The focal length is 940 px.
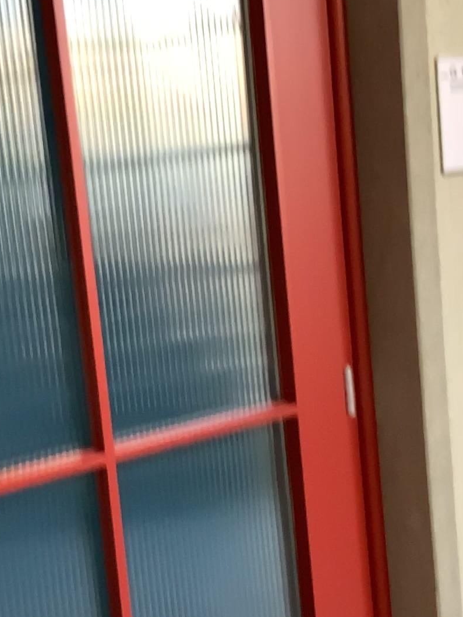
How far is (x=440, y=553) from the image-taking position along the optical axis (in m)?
1.82

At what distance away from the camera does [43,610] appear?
58.3 inches

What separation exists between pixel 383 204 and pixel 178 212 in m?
0.39

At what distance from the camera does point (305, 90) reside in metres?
1.70

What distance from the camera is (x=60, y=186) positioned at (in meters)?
1.43

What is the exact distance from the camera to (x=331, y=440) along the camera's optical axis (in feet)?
5.81

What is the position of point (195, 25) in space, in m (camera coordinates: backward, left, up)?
(-1.93, 0.07, 0.58)

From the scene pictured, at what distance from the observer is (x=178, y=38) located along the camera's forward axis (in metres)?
1.82

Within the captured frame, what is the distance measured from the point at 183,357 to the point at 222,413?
0.40ft

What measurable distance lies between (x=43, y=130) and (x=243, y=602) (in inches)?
35.8

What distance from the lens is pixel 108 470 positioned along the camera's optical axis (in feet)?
4.88

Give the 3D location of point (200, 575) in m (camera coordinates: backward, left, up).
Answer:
(-1.64, 0.05, -0.47)

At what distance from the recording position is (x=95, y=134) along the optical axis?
4.87 feet

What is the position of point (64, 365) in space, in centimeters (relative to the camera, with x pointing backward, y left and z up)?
(-147, 26, -9)

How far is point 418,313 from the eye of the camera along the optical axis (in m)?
1.76

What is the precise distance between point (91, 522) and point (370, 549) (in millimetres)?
642
